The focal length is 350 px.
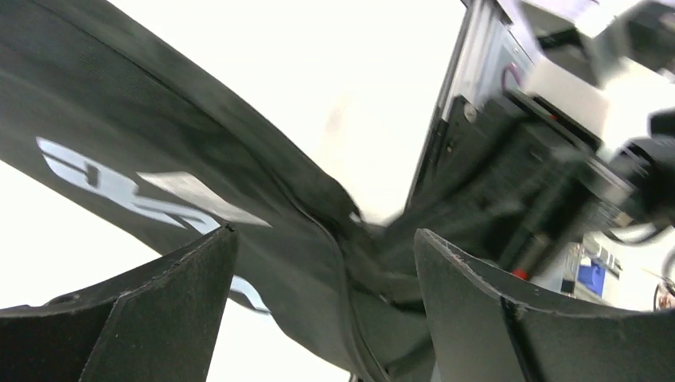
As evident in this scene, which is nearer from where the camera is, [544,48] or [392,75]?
[544,48]

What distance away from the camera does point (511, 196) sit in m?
0.16

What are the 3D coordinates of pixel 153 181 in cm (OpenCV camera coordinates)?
(-16.2, -1.3, 30.3)

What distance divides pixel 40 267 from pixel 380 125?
38.5 cm

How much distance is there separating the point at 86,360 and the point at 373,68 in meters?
0.45

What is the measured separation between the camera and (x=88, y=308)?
0.216ft

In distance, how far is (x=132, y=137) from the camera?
0.29 m

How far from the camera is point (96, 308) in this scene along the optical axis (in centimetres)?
6.7

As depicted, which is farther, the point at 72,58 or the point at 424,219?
the point at 72,58

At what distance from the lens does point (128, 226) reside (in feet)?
0.98

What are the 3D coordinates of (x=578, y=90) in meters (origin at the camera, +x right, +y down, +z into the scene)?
(0.114, -0.049, 0.159)

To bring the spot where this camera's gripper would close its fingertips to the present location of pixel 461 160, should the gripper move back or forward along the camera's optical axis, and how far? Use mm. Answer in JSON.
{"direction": "forward", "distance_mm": 35}

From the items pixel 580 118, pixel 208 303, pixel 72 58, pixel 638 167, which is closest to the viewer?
pixel 208 303

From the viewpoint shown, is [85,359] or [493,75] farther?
[493,75]

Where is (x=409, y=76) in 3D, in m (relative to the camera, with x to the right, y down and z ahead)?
(0.107, -0.172, 0.497)

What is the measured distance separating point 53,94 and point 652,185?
40.1cm

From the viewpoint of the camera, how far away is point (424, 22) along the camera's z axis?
0.51 metres

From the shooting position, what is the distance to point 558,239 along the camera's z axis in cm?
17.1

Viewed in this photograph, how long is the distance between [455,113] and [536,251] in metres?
0.42

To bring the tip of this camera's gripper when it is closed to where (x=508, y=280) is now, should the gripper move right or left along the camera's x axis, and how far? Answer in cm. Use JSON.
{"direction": "right", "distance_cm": 5.1}

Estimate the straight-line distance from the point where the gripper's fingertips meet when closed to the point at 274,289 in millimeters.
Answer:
238

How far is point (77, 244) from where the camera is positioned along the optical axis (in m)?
0.28

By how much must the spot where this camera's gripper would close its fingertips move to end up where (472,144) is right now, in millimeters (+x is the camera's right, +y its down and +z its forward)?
(77, -44, 31)

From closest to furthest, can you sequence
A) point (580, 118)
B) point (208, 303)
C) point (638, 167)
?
point (208, 303)
point (580, 118)
point (638, 167)

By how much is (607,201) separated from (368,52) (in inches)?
14.42

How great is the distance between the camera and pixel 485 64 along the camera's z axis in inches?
23.68

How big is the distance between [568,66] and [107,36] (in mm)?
323
